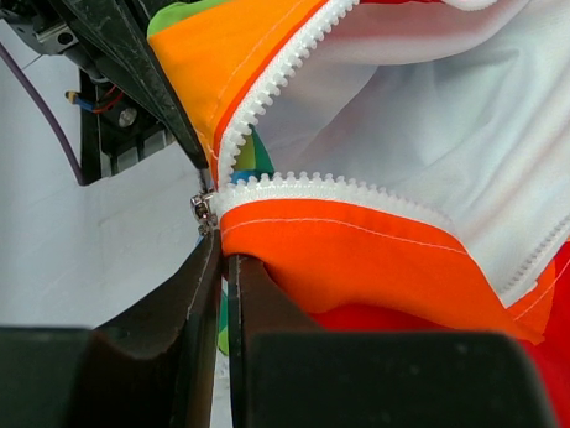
- From where this photo was taken, how far away is pixel (x=98, y=201) (cm)? No need to be exact. Number only.
= 40
- Pixel (x=42, y=210) is how far from the camera (cm)? No need to be exact. Number only.
= 43
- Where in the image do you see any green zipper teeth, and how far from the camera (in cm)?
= no green zipper teeth in view
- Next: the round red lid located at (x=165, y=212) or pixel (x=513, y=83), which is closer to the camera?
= no round red lid visible
- Need to know if the white zipper teeth located at (x=323, y=184) is further from the camera than pixel (x=418, y=166). Answer yes or no.
= no
